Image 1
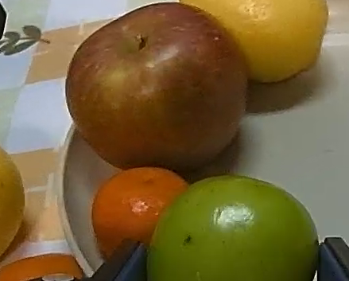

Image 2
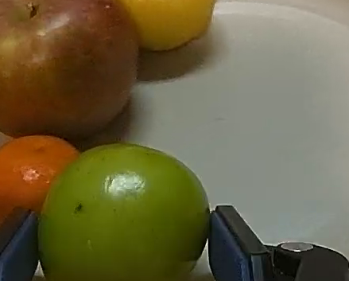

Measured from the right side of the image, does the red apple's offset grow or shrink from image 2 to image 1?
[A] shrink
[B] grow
A
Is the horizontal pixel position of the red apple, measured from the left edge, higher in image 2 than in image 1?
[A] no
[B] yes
A
